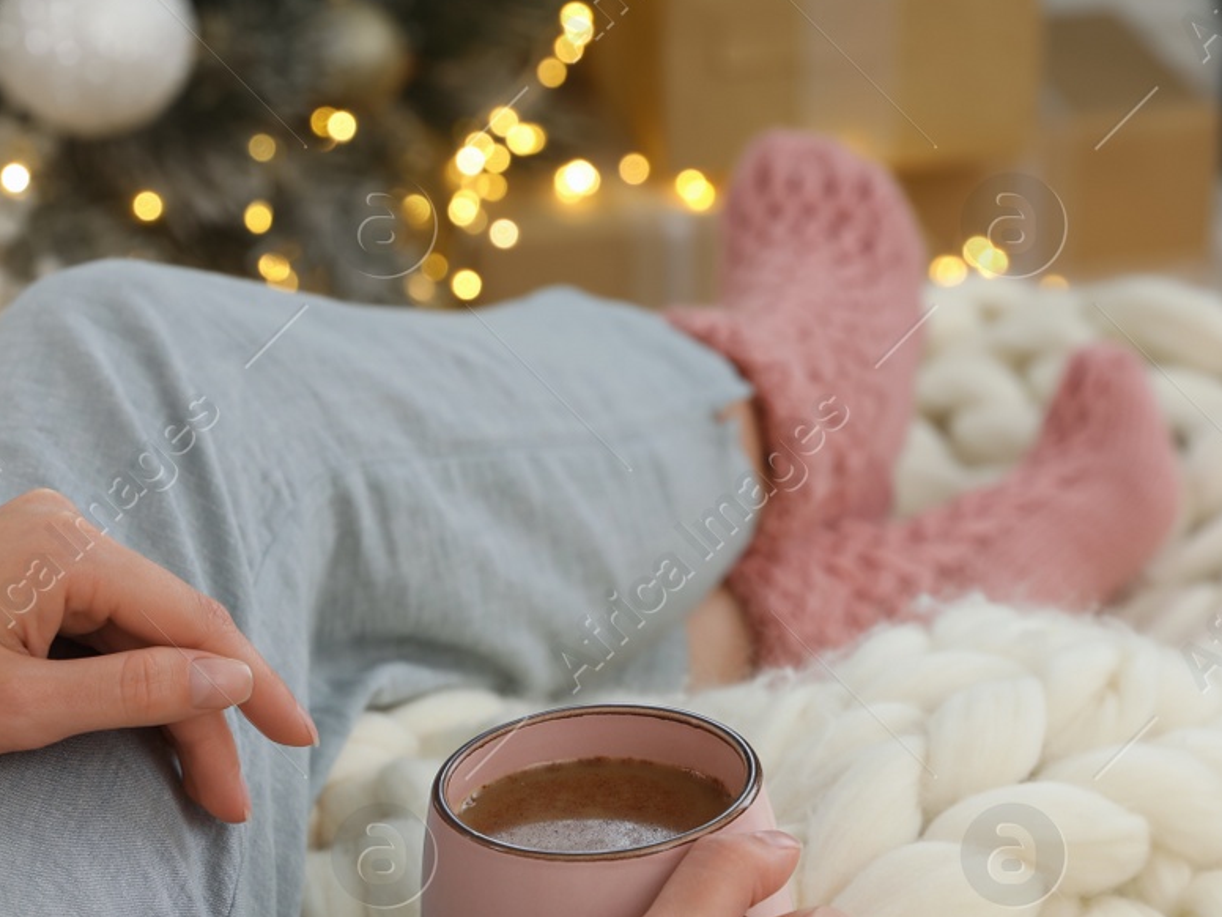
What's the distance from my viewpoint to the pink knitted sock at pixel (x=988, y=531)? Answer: 1.235 metres.
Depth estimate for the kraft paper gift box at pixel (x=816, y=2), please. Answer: 1.831 metres.
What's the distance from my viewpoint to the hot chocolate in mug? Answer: 0.891 metres.
